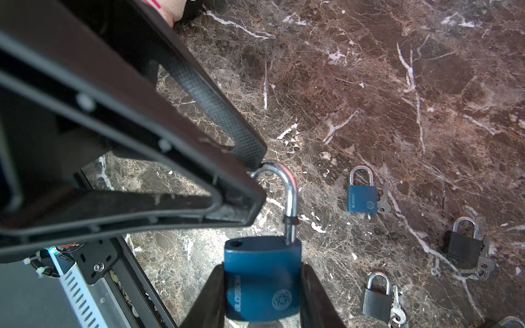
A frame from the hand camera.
Q: the blue padlock at 361,195 broader than 20 mm
A. No B. Yes
A: B.
Q: Which has the larger depth value, the small key at 396,312 or the silver shackle at 272,166?
A. the small key B. the silver shackle
A: A.
Q: Let me know the length of the blue padlock at 361,195.
A. 62 mm B. 41 mm C. 18 mm D. 28 mm
A: A.
